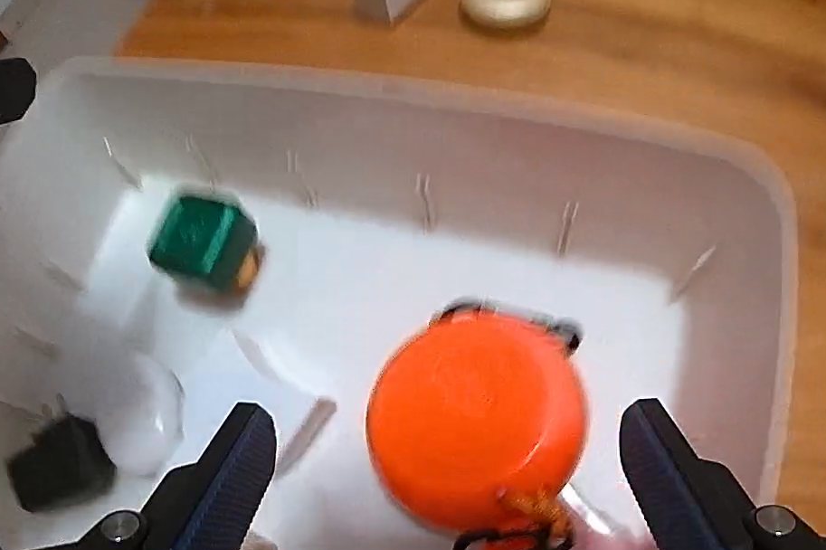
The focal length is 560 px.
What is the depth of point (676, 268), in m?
0.212
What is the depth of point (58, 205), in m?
0.225
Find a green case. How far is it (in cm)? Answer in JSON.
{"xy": [196, 238], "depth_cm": 20.8}
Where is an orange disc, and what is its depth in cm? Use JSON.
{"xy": [473, 426], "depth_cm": 16.3}
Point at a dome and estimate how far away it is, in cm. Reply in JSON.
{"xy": [137, 419], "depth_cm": 20.1}
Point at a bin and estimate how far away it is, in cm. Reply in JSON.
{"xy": [786, 238], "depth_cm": 13.7}
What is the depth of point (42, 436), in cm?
19.5
